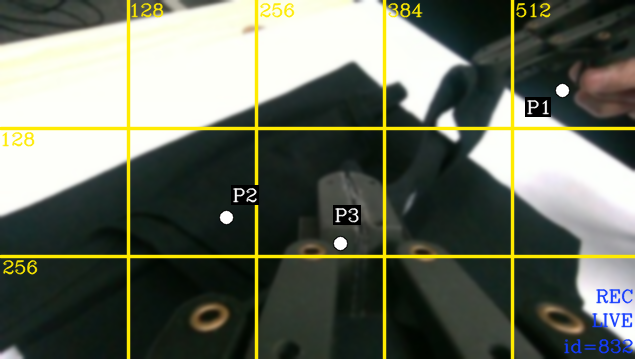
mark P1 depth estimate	47 centimeters
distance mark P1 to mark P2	50 centimeters
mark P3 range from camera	8 centimeters
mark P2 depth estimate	23 centimeters
